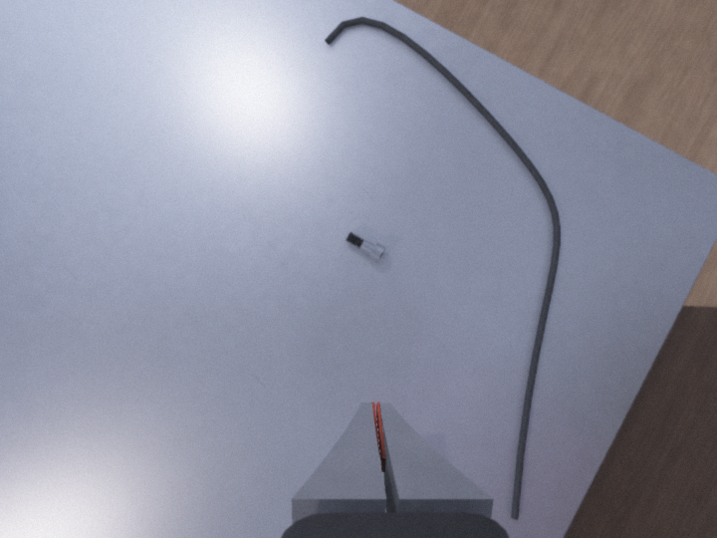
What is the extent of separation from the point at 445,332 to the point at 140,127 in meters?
0.319

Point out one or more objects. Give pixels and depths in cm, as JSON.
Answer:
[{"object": "bolt", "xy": [366, 246], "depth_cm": 37.3}]

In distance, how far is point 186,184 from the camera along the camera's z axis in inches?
15.30

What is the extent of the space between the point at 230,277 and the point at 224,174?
90 mm

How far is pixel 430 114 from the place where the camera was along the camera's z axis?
15.46 inches

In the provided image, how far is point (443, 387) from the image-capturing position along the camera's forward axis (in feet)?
1.244

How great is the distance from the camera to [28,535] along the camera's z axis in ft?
1.218

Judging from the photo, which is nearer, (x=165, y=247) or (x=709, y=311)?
(x=165, y=247)

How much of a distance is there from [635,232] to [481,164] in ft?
0.477

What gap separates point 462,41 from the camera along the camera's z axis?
1.301 ft

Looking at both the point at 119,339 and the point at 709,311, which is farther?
the point at 709,311

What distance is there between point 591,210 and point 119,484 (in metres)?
0.463

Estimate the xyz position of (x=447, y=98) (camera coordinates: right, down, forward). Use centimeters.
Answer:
(7.8, -15.0, 39.4)

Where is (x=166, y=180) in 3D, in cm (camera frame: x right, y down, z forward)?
(-16.7, -7.7, 38.9)

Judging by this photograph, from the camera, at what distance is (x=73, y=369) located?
14.93 inches

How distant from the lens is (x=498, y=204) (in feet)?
1.274

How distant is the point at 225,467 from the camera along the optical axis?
14.75 inches
